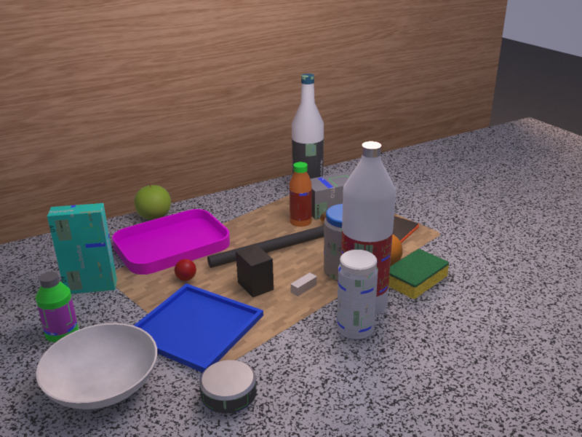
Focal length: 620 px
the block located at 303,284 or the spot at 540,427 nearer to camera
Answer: the spot at 540,427
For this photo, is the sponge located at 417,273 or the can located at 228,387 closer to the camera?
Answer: the can
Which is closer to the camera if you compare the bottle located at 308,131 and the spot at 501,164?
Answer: the bottle located at 308,131
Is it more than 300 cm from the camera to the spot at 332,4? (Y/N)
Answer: N
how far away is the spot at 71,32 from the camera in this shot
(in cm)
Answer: 140.5 cm
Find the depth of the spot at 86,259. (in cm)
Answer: 114.7 cm
